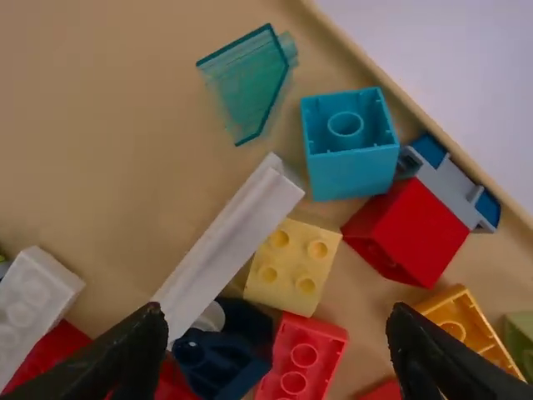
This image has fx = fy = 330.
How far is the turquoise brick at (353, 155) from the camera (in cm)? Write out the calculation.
True size ≈ 4.2 cm
Opposite edges: (344, 92), (359, 196)
Size in pixels = √((359 − 344)² + (196 − 92)²) = 105 px
Depth = focal length × true size ÷ size in pixels = 330 × 4.2 ÷ 105 = 13.2 cm
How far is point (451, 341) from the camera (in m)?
0.07
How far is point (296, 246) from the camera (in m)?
0.13
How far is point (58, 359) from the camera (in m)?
0.16
